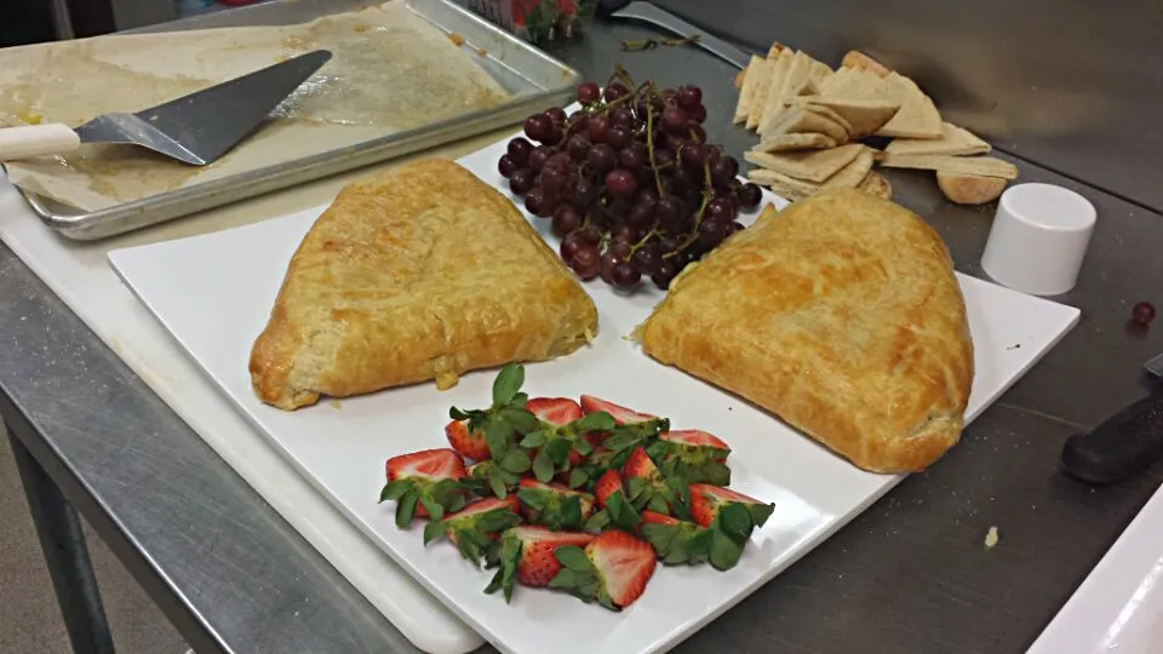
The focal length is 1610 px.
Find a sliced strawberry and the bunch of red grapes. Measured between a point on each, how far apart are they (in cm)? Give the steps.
Sliced strawberry: at (530, 557), depth ~ 74.9 cm
Bunch of red grapes: at (629, 182), depth ~ 95.5 cm
Difference across the image ~ 20.1 cm
Depth difference = 95.5 - 74.9 = 20.6 cm
Distance = sqrt(difference across the image**2 + depth difference**2) = sqrt(20.1**2 + 20.6**2) = 28.8 cm
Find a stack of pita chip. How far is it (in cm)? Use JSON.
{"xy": [846, 116], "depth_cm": 111.6}
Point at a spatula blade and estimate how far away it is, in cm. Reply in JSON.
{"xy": [228, 108], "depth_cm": 108.9}
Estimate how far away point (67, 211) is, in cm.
98.0
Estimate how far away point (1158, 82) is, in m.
1.088
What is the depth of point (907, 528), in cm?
84.4
